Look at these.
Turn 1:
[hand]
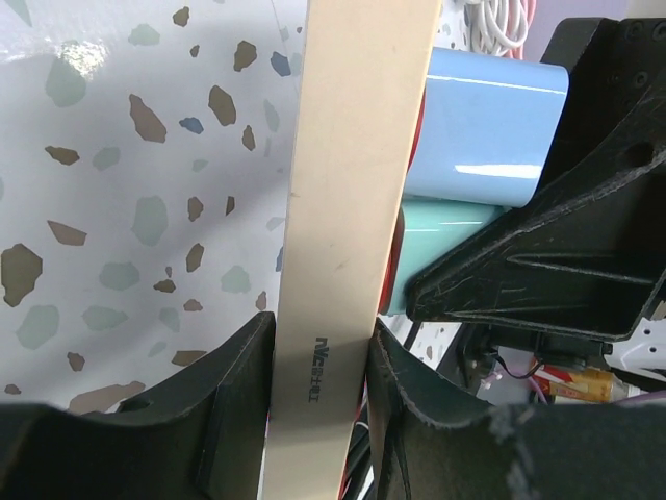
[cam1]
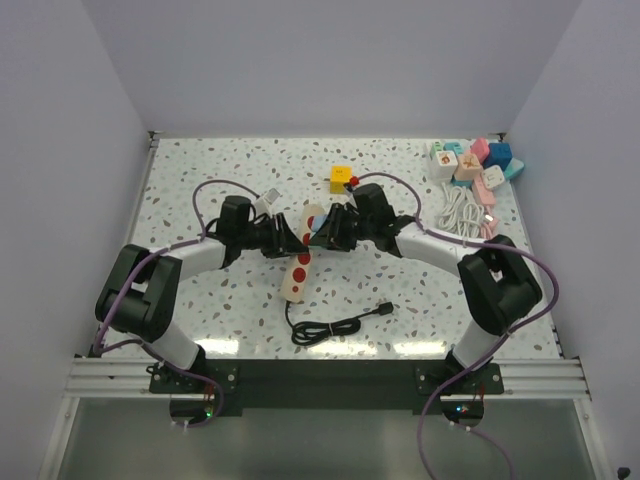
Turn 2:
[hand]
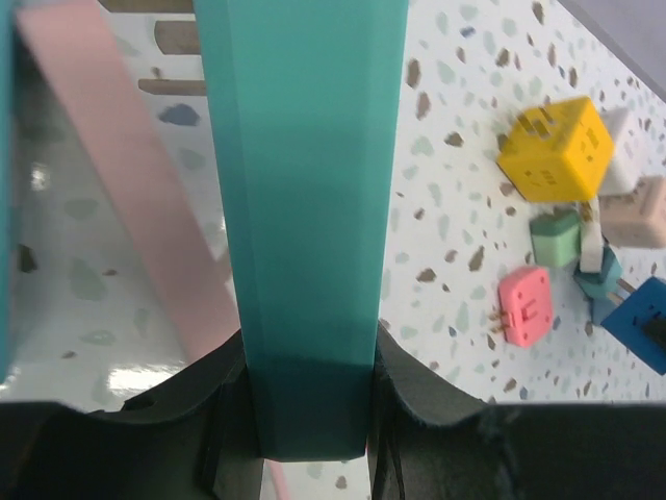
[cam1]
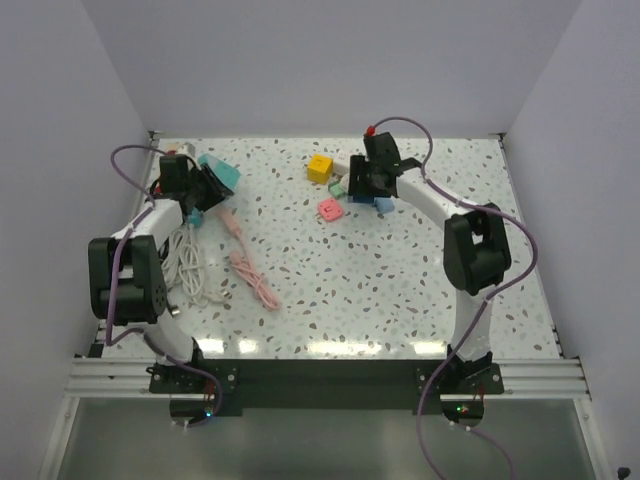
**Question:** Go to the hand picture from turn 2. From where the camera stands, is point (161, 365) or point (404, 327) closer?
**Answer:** point (161, 365)

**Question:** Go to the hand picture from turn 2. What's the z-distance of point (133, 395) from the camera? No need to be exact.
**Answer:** about 8 inches

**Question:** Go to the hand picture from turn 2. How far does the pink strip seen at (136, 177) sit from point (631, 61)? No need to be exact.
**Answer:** about 21 inches

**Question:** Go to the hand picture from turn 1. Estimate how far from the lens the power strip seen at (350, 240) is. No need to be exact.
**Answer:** about 4 inches

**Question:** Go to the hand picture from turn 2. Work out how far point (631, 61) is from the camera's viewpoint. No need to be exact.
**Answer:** about 18 inches

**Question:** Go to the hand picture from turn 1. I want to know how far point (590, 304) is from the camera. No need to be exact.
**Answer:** about 6 inches

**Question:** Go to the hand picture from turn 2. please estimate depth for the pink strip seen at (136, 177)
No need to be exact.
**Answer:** about 7 inches

